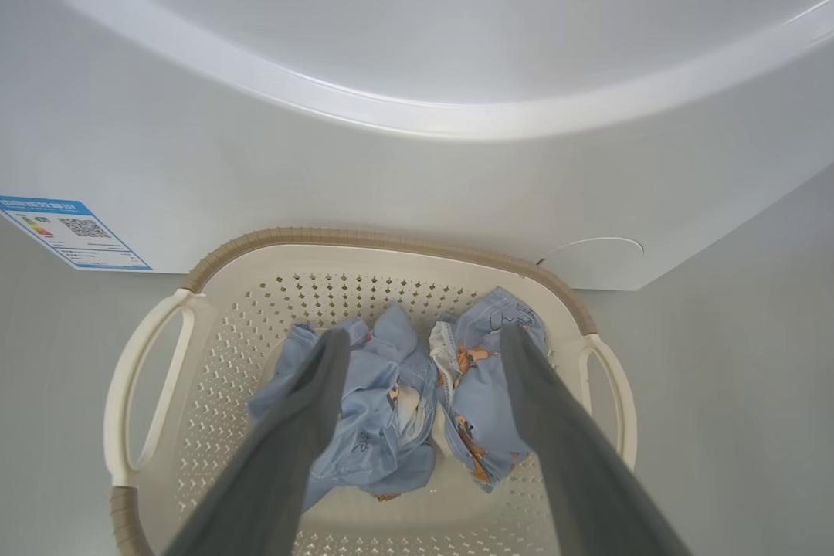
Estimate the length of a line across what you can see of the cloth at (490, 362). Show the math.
Physical size: about 13.6 cm
Edges: (480, 299), (508, 473)
Size in the image = sqrt((508 - 480)^2 + (473 - 299)^2) = 176 px
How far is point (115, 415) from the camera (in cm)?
18.3
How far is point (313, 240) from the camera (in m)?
0.264
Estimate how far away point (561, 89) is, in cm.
19.7
